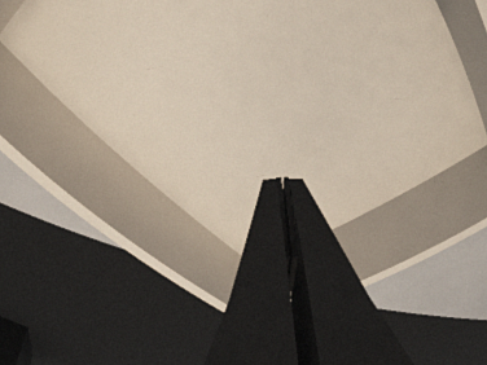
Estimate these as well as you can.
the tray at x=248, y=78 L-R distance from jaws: left 1 cm
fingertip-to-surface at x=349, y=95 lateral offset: right 4 cm
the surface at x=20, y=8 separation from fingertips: 14 cm
